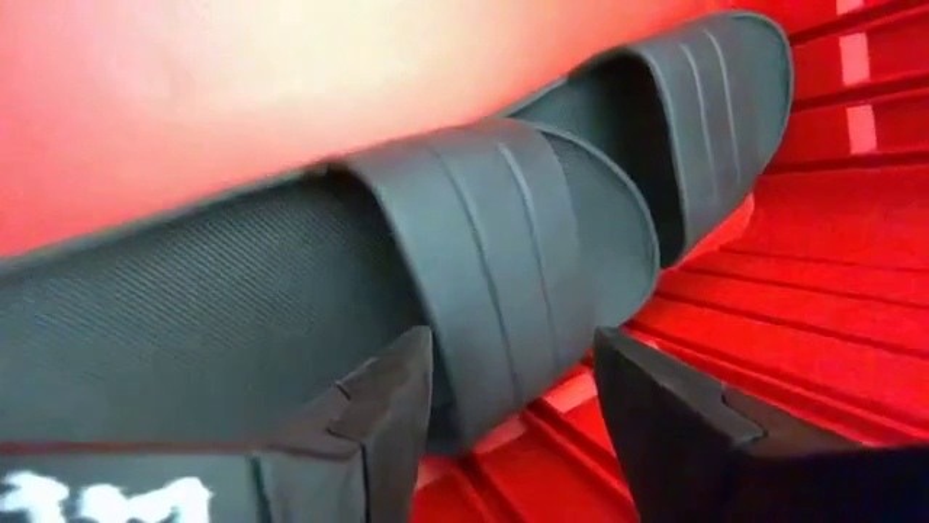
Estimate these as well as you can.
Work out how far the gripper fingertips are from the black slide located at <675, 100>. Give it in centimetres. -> Around 12.0 centimetres to the black slide located at <675, 100>.
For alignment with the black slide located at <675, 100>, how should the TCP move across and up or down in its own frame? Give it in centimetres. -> The in-plane displacement from the gripper axis to the black slide located at <675, 100> amounts to 6.6 centimetres to the right and 5.1 centimetres up.
